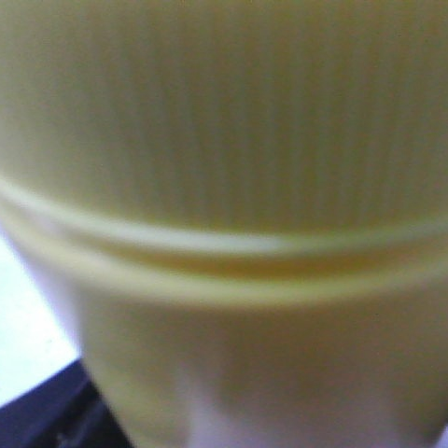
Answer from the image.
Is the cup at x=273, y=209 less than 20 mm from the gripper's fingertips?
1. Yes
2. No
2.
